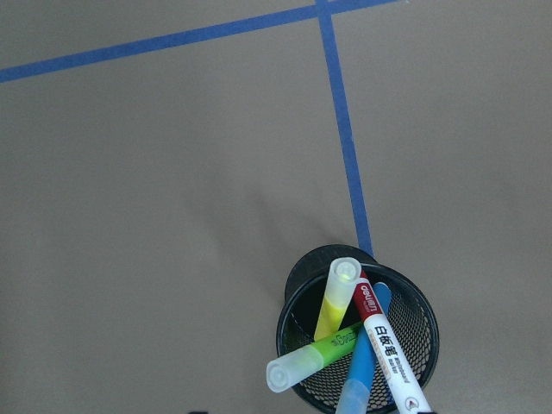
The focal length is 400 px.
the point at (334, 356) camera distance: 23.6 cm
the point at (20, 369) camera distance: 32.4 cm
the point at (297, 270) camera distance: 29.7 cm
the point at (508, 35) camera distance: 30.4 cm
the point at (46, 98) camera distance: 31.6 cm
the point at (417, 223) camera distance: 31.1 cm
